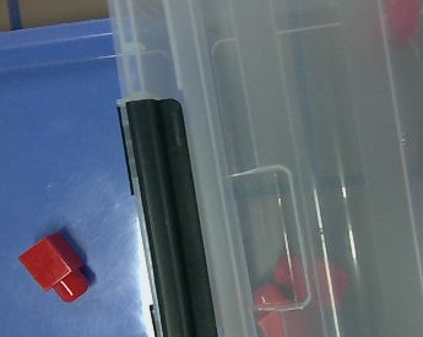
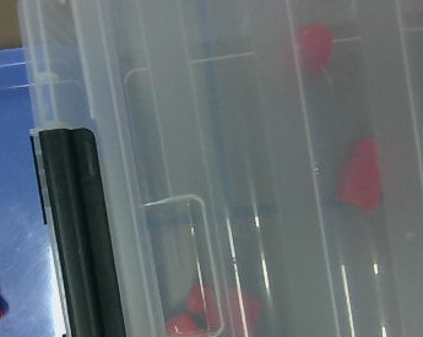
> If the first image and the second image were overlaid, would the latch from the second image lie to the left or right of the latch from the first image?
Left
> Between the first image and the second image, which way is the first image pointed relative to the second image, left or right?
Left
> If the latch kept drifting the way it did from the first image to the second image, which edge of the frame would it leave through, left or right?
Left
